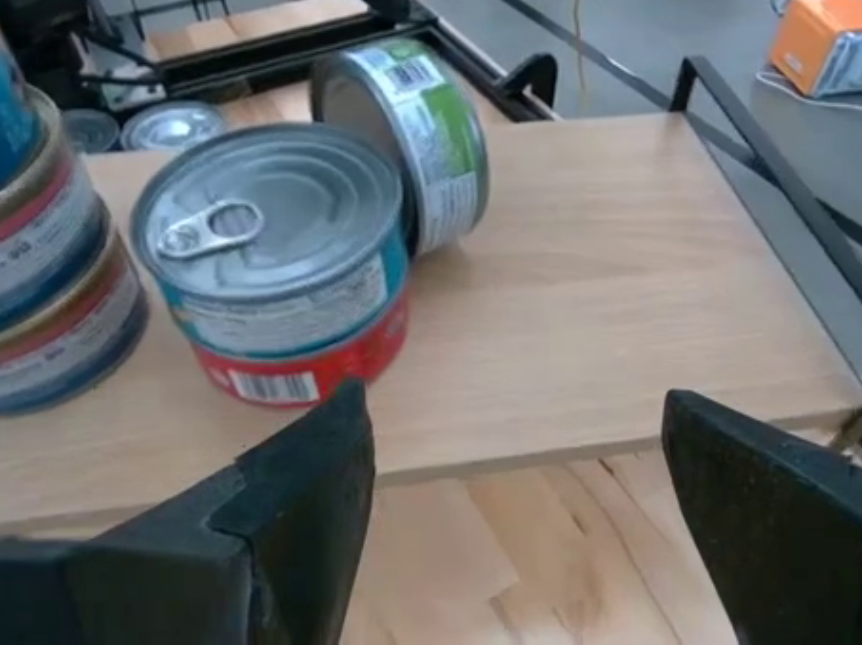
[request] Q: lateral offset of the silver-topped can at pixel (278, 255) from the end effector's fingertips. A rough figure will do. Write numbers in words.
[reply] Seven centimetres to the left.
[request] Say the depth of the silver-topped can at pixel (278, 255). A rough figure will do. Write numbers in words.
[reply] Nineteen centimetres.
